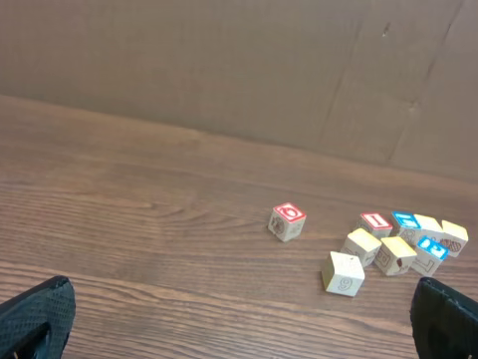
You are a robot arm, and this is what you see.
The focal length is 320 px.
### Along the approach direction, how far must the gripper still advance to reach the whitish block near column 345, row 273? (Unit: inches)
6.7

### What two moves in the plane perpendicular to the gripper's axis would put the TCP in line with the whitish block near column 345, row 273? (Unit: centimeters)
10.4 to the right / 14.6 down

